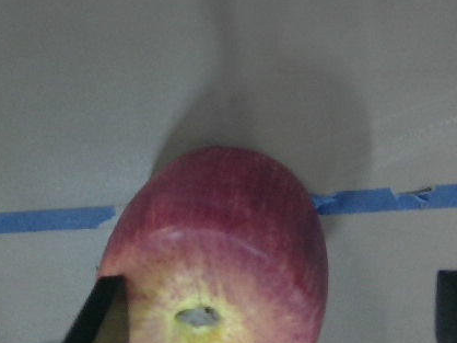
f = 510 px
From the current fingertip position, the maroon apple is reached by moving 1.8 cm left, 2.1 cm up and 1.9 cm back.
